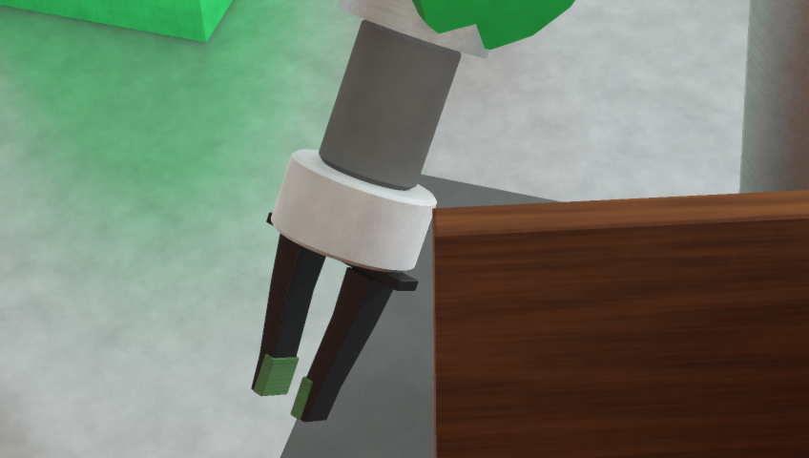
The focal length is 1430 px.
Verify: the surface at (417,175) has smaller depth from the camera than the surface at (223,20). Write 1 for yes and 0 for no.

1

Work out how far the surface at (696,194) is from the camera's viewpoint. Measure in mm. Number only.

2438

Give me the depth of the surface at (764,167). Measure in mm. Number only.

804

Camera-to-surface at (238,271) range (mm)? Number only.

2338

Less than 730 mm from the camera: is that where the surface at (662,214) is? Write 1 for yes and 0 for no.

1

